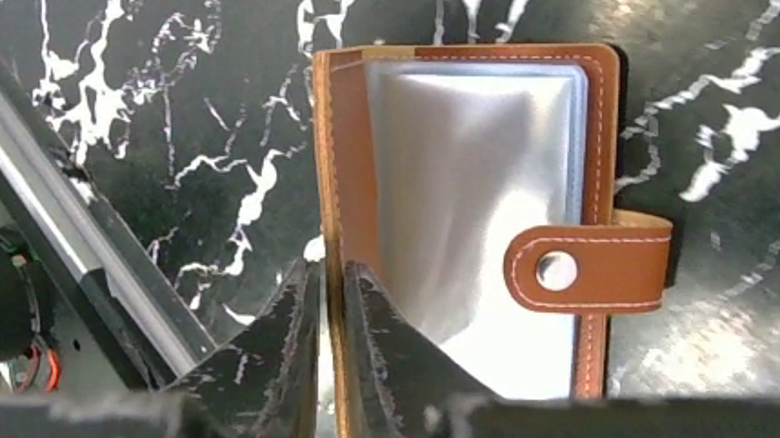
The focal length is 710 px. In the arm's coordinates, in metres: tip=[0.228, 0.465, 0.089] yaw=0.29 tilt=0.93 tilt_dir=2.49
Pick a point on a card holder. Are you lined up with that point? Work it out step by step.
Card holder: at (466, 155)
Going straight down, the gripper lands at: (449, 239)
Gap right in the picture ~ 0.003 m
Gap up in the picture ~ 0.022 m
Picture right, in the arm's axes = (cos(yaw), sin(yaw)) = (cos(0.29), sin(0.29)) = (0.958, 0.286)
Picture up, in the arm's axes = (-sin(yaw), cos(yaw)) = (-0.286, 0.958)
Move = gap right * picture right + gap up * picture up = 0.003 * (0.958, 0.286) + 0.022 * (-0.286, 0.958) = (-0.003, 0.022) m
Goal = tip + move = (0.228, 0.465) + (-0.003, 0.022) = (0.225, 0.487) m
Distance to move = sqrt((-0.003)**2 + 0.022**2) = 0.022 m
Lined up (within 0.02 m)? 0.022 >= 0.02, so no
